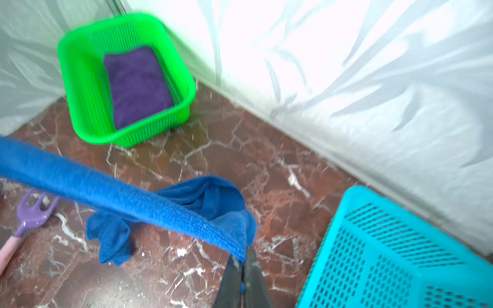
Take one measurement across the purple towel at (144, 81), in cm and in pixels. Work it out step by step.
Real span ≈ 14.4 cm
Endpoints: (111, 92), (163, 75)
Span in pixels = √((163 − 111)² + (92 − 75)²) = 55 px
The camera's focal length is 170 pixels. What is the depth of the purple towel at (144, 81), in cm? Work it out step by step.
Distance from the camera = focal length × real span ÷ span in pixels = 170 × 14.4 ÷ 55 = 44.5 cm
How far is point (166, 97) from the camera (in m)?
0.467
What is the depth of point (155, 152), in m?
0.451
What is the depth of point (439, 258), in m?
0.312
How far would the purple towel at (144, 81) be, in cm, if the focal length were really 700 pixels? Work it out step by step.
Distance from the camera = focal length × real span ÷ span in pixels = 700 × 14.4 ÷ 55 = 183.3 cm
